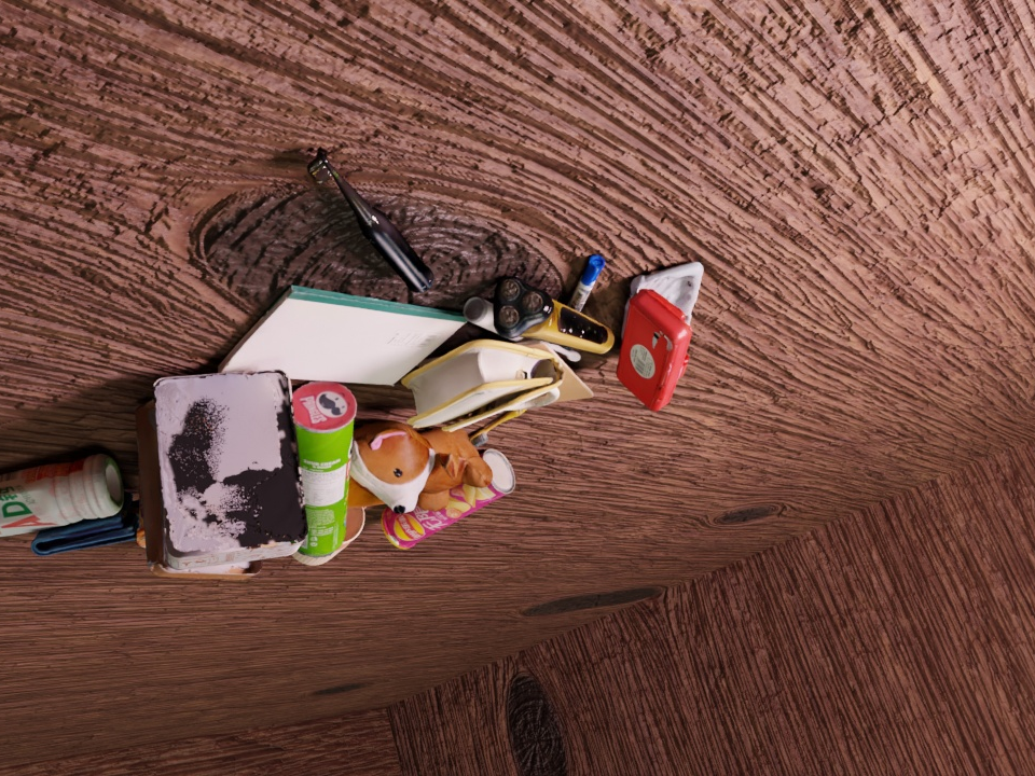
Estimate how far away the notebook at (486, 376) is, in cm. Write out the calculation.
Edge pixels: (414, 419), (591, 391)
Real size parallel to the image plane ≈ 20.7 cm
Size in pixels = √((591 - 414)² + (419 - 391)²) = 179 px
Focal length ≈ 990 px
Depth = focal length × real size / size in pixels = 990 × 20.7 / 179 = 114.5 cm
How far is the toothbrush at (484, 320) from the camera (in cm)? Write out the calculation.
Edge pixels: (463, 305), (581, 357)
Real size parallel to the image plane ≈ 13.8 cm
Size in pixels = √((581 - 463)² + (357 - 305)²) = 129 px
Depth = focal length × real size / size in pixels = 990 × 13.8 / 129 = 105.9 cm
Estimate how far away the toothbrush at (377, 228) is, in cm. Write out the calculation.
Edge pixels: (315, 157), (430, 289)
Real size parallel to the image plane ≈ 14.2 cm
Size in pixels = √((430 - 315)² + (289 - 157)²) = 175 px
Depth = focal length × real size / size in pixels = 990 × 14.2 / 175 = 80.3 cm
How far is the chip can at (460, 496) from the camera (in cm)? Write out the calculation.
Edge pixels: (386, 538), (510, 462)
Real size parallel to the image plane ≈ 21.2 cm
Size in pixels = √((510 - 386)² + (538 - 462)²) = 145 px
Depth = focal length × real size / size in pixels = 990 × 21.2 / 145 = 144.7 cm
